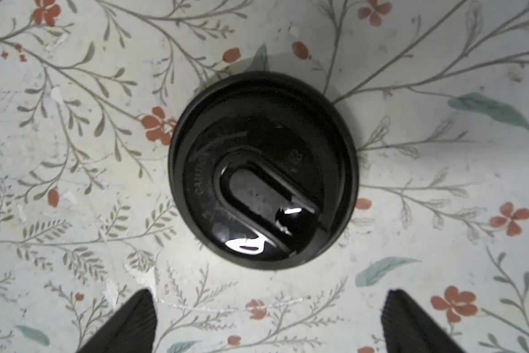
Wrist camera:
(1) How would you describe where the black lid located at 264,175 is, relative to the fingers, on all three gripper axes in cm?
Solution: 0.5 cm to the left, 1.6 cm up, 4.5 cm forward.
